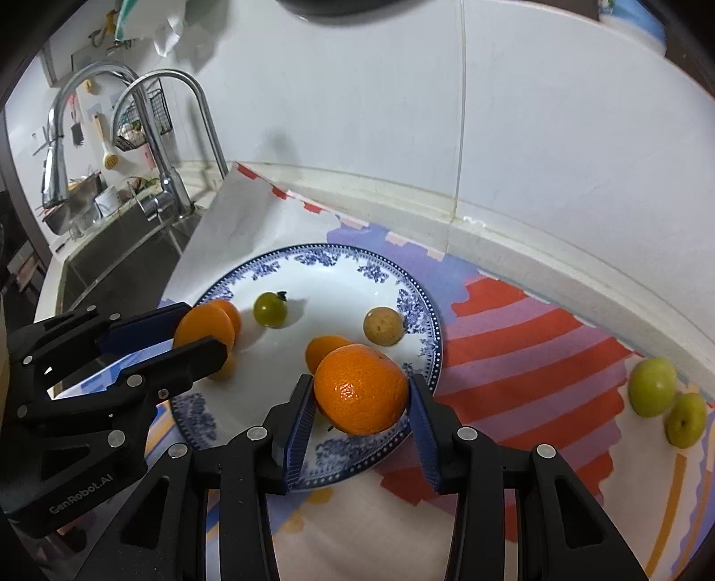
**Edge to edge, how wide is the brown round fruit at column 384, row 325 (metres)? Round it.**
0.03 metres

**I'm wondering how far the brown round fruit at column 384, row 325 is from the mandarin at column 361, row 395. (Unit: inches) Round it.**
4 inches

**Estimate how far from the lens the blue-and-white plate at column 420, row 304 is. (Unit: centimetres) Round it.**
21 centimetres

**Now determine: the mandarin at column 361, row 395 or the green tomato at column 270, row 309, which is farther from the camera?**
The green tomato

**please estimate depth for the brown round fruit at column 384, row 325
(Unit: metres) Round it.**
0.19 metres

